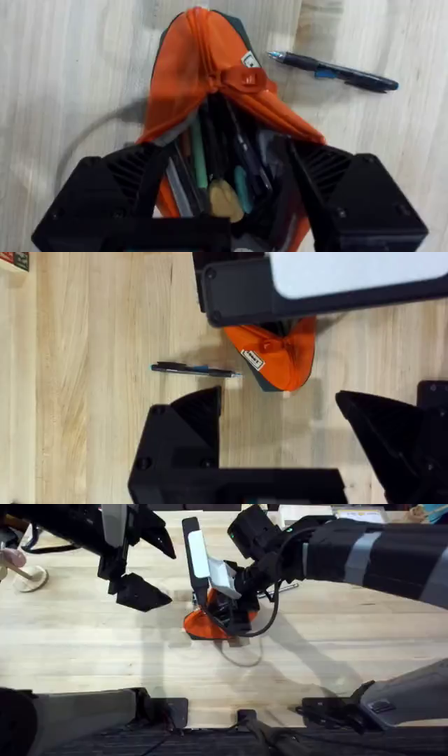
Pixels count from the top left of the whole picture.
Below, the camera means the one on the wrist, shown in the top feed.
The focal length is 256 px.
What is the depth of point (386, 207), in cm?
11.2
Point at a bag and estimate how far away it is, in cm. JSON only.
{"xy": [189, 63], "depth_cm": 19.7}
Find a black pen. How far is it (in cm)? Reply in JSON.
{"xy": [332, 70], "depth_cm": 26.2}
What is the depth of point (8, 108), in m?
0.234
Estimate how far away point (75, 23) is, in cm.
23.3
